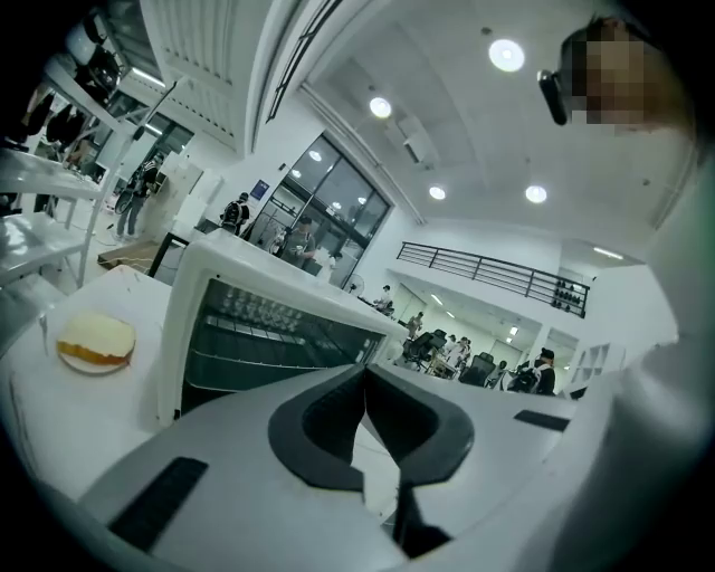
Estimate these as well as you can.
(1) What's the straight distance from pixel (302, 200) over to pixel (384, 226), in metres? No need to be exact.
Solution: around 2.7 meters
(2) What's the straight distance from pixel (450, 203) over to pixel (418, 344), in metres? No need to be exact.
Solution: around 4.4 meters
(3) What's the straight distance from pixel (244, 289) over to pixel (429, 148), in metres? No need to be exact.
Solution: around 5.1 meters
(4) Less than 2 meters between the lens and pixel (384, 226)?
Solution: no
(5) i need the depth for pixel (450, 203)
[metres] No need to be exact.
Solution: around 4.6 meters
(6) Estimate depth: pixel (429, 148). [metres] No need to be exact.
Solution: around 3.4 meters
(7) Compare the depth of pixel (272, 182) and pixel (302, 200); which is closer to the camera?
Solution: pixel (272, 182)
